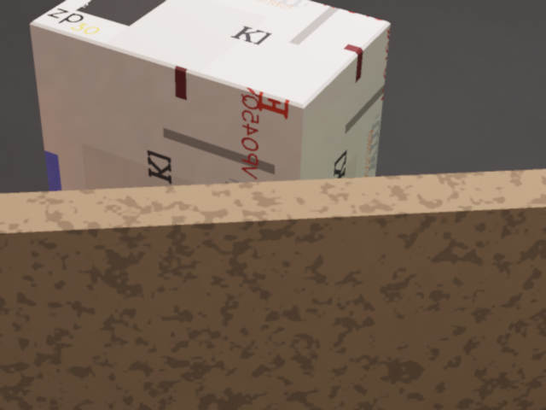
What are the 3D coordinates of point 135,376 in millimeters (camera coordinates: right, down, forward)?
(-26, 32, 205)

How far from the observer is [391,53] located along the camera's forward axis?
69.1 centimetres

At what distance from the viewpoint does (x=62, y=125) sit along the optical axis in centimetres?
35.2

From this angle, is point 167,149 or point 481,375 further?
point 167,149

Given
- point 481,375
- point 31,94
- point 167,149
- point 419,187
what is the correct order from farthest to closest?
point 31,94 > point 167,149 > point 481,375 > point 419,187

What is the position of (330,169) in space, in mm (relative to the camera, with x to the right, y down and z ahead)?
(18, -11, 335)

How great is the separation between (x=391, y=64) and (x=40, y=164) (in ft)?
0.751

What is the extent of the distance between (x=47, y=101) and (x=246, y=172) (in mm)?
74

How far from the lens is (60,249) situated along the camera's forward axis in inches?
7.29

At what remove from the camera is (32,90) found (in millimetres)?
643

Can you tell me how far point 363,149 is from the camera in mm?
356

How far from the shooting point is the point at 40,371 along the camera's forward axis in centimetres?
20.1

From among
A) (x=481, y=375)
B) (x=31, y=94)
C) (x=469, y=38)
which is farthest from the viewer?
(x=469, y=38)

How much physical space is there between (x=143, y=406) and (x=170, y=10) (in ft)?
0.547

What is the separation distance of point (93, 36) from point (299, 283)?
0.522 ft

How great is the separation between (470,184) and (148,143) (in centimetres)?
16.0

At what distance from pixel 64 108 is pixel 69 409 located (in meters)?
0.158

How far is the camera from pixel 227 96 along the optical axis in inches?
12.26

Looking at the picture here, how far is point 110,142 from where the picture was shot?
0.345m

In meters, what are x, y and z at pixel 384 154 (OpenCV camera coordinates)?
(0.061, -0.028, 0.599)

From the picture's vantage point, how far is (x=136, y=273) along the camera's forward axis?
19.0 centimetres

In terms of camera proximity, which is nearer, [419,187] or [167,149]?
[419,187]

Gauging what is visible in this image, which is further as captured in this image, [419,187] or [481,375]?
[481,375]
